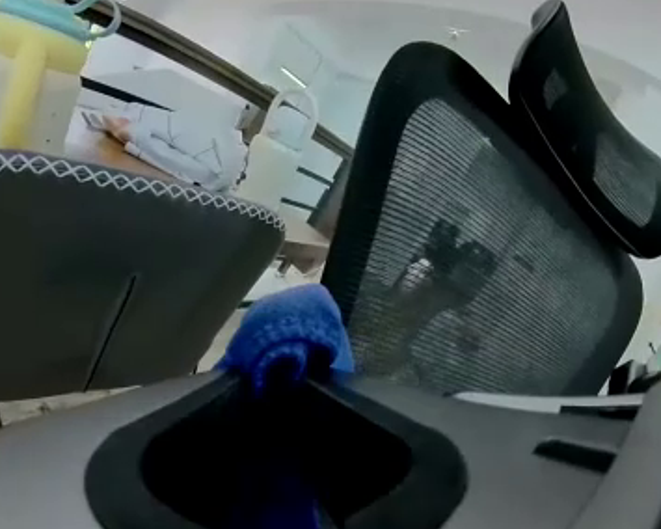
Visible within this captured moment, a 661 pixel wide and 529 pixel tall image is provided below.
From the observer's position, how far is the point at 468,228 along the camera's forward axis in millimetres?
229

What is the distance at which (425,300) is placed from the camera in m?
0.23

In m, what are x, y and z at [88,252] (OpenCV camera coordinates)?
(-0.151, -0.004, 0.137)

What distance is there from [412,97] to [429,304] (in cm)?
16.0

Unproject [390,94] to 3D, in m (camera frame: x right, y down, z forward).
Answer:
(0.045, -0.114, 0.174)

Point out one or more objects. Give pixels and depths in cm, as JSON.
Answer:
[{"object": "blue cloth", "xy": [283, 328], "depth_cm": 9.5}]

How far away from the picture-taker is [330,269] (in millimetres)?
197

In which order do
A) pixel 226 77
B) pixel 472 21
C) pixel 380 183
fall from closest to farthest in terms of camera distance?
pixel 380 183
pixel 226 77
pixel 472 21

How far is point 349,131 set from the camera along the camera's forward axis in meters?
3.79

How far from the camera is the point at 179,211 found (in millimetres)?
162

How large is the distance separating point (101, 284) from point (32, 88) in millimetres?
157

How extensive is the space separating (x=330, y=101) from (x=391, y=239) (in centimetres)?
447.8

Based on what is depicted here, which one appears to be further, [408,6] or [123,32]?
[408,6]

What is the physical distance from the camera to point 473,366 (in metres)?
0.27

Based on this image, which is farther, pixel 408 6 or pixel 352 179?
pixel 408 6

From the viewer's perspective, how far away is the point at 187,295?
228 millimetres

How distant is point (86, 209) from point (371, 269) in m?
0.19

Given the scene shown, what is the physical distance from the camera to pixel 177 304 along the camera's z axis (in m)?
0.23
